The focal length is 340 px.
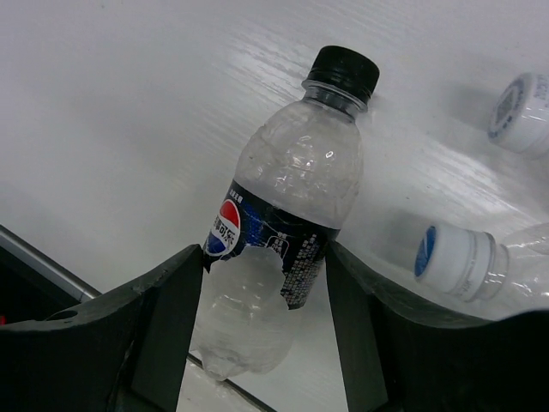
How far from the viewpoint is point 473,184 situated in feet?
0.58

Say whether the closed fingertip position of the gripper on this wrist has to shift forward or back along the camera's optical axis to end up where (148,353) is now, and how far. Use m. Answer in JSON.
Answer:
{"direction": "back", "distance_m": 0.062}

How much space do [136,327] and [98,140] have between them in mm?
172

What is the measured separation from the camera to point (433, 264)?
14.6 cm

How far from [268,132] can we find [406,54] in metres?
0.09

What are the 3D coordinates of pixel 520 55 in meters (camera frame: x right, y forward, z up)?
(0.121, 0.166, 0.076)

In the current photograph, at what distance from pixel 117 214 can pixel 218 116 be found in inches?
3.61

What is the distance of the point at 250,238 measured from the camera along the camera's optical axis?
139 mm

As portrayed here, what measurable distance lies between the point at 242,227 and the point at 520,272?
14.8 centimetres

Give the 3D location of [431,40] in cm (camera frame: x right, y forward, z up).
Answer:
(8.0, 17.2, 8.6)

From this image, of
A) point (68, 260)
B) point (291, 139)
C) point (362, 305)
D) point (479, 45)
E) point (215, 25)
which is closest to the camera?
point (362, 305)

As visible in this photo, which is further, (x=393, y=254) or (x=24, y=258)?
(x=24, y=258)

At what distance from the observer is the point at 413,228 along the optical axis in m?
0.18

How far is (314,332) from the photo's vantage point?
20.1 cm

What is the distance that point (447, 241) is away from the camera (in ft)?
0.48

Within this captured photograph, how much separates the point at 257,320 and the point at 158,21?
179 millimetres

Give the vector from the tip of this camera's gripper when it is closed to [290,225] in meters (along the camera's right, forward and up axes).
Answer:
(0.011, -0.012, 0.012)

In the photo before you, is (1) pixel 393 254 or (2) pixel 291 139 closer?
(2) pixel 291 139

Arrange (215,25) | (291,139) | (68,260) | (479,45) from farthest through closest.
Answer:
(68,260)
(215,25)
(479,45)
(291,139)

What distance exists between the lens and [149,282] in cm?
9.9

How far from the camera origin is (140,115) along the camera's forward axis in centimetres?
20.8

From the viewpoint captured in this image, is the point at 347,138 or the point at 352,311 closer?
the point at 352,311

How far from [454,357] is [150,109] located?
0.20m

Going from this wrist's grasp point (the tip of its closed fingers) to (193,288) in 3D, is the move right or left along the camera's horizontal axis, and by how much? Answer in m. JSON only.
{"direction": "left", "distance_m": 0.027}

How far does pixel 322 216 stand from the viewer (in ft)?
0.47

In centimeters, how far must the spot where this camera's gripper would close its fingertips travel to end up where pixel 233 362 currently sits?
5.5

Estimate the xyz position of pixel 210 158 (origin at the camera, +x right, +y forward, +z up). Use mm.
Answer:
(-39, 202, 30)
